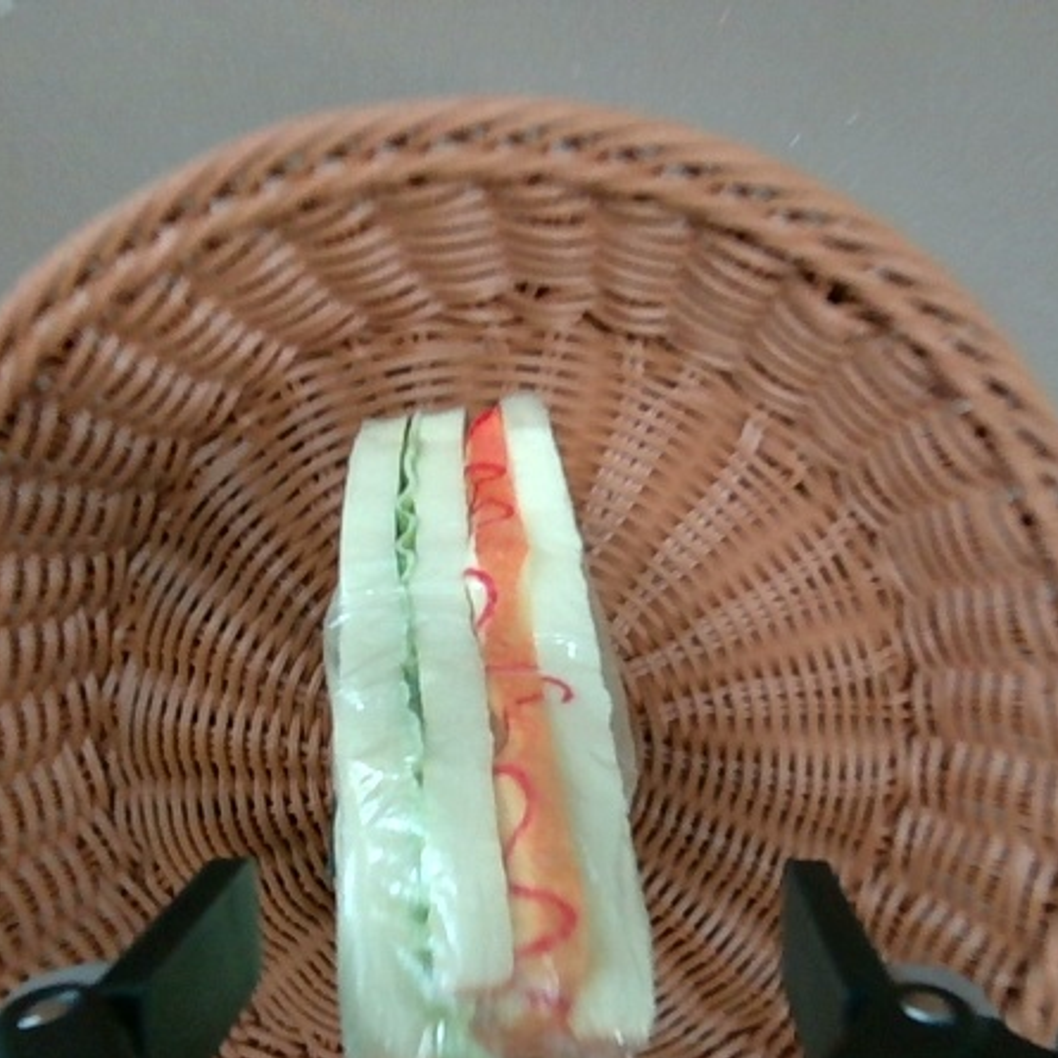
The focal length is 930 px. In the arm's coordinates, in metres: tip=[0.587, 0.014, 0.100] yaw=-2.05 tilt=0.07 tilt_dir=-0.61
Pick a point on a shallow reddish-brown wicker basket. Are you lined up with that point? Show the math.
Shallow reddish-brown wicker basket: at (873, 476)
Where the gripper would land: (527, 878)
Gap right in the picture ≈ 0.084 m
Gap up in the picture ≈ 0.071 m
Picture right, in the arm's axes = (cos(yaw), sin(yaw)) = (cos(-2.05), sin(-2.05)) = (-0.461, -0.887)
Picture up, in the arm's axes = (-sin(yaw), cos(yaw)) = (0.887, -0.461)
Move = gap right × picture right + gap up × picture up = 0.084 × (-0.461, -0.887) + 0.071 × (0.887, -0.461) = (0.024, -0.107) m
Target = tip + move = (0.587, 0.014) + (0.024, -0.107) = (0.611, -0.093) m
Distance to move = √(0.024² + (-0.107)²) = 0.110 m
Lined up (within 0.02 m)? 0.110 ≥ 0.02, so no
